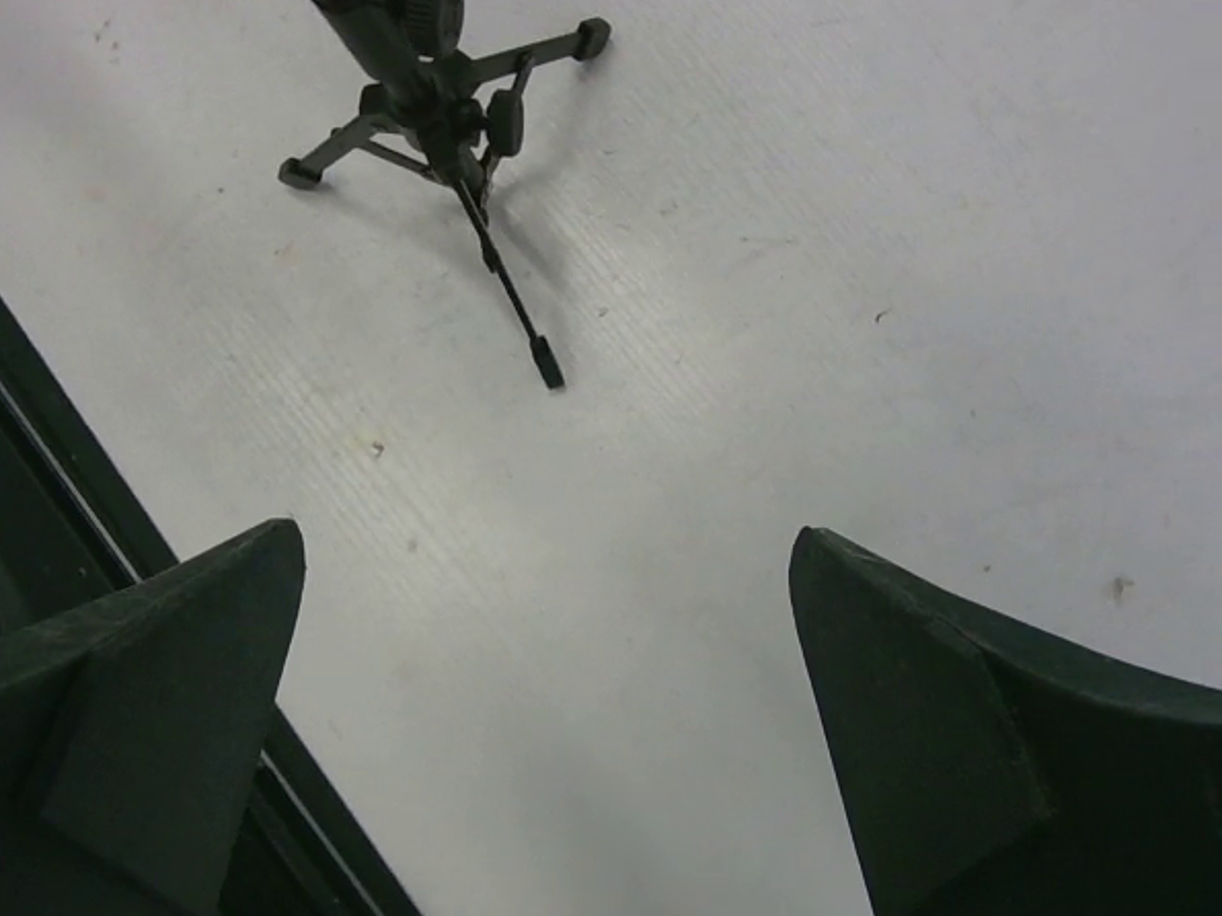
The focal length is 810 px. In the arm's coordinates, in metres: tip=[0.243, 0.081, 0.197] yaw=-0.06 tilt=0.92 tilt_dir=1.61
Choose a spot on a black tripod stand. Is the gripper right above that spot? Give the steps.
Black tripod stand: pixel (397, 25)
Going straight down, the gripper lands at: (609, 508)
Gap right in the image ≈ -0.045 m
Gap up in the image ≈ 0.126 m
Image right, in the arm's axes = (cos(yaw), sin(yaw)) = (cos(-0.06), sin(-0.06)) = (0.998, -0.060)
Image up, in the arm's axes = (-sin(yaw), cos(yaw)) = (0.060, 0.998)
Move = gap right × image right + gap up × image up = -0.045 × (0.998, -0.060) + 0.126 × (0.060, 0.998) = (-0.037, 0.128) m
Goal = tip + move = (0.243, 0.081) + (-0.037, 0.128) = (0.206, 0.209) m
Length of the move = √((-0.037)² + 0.128²) = 0.133 m
Lined up (within 0.02 m)? 0.133 ≥ 0.02, so no
